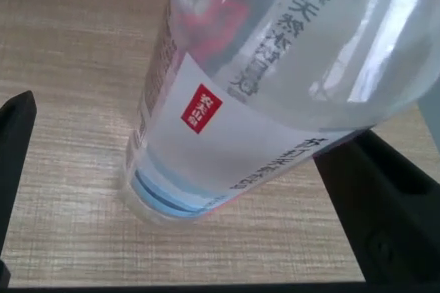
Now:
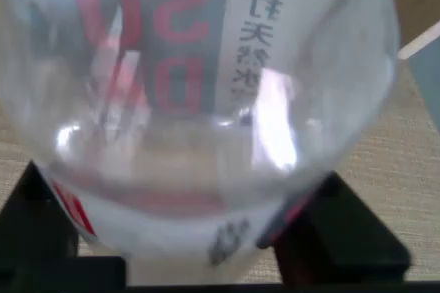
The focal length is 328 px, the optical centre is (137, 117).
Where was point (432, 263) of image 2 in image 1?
hidden
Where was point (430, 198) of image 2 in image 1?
[388, 121]
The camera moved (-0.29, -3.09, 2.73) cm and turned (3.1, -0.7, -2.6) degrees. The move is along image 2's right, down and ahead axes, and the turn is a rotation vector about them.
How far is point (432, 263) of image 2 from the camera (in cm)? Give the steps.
In image 1: hidden, so can't triangulate
Estimated depth ≈ 20.5 cm
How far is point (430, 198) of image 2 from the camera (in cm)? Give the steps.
In image 1: (388, 121)
Lens distortion: small
Corrected for the turn = (388, 121) rotated by (-3.1, 0.7, 2.6) degrees = (394, 151)
Shift in y = 151 - 198 = -47 px
Pixels from centre = 151 - 117 = 34 px
Depth = (focal length * move down - pixels from centre * move ahead) / shift = (328 * (-3.09) - 34 * 2.73) / (-47) = (-1013.52 - 92.82) / (-47) = -1106.34 / (-47) = 23.5 cm
